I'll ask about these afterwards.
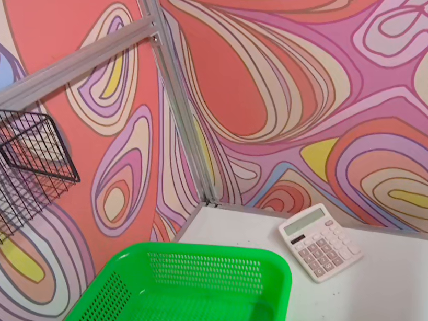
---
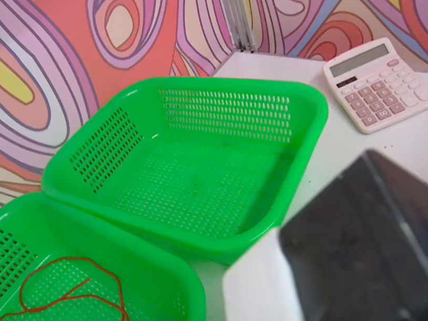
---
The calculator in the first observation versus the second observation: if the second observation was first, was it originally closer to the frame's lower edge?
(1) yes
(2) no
2
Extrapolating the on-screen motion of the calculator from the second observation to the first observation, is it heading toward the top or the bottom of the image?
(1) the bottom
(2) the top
1
